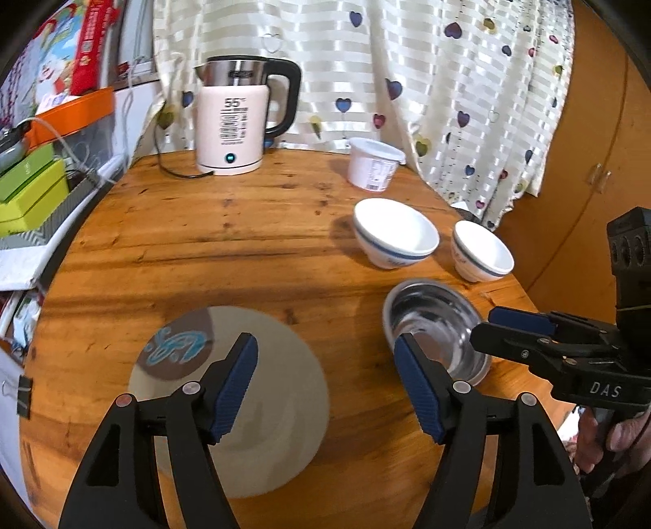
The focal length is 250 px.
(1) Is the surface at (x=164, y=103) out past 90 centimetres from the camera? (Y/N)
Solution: N
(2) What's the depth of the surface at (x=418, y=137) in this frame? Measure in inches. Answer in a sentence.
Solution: In this image, the depth of the surface at (x=418, y=137) is roughly 27 inches.
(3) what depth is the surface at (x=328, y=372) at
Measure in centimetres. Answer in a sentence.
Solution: The distance from the camera to the surface at (x=328, y=372) is 21 centimetres.
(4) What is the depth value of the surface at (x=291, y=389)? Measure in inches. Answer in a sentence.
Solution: Along the camera's viewing axis, the surface at (x=291, y=389) is 7 inches out.
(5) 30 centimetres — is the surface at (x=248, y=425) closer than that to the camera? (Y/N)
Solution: Y
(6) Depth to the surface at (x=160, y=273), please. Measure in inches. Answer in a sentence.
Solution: The depth of the surface at (x=160, y=273) is 10 inches.
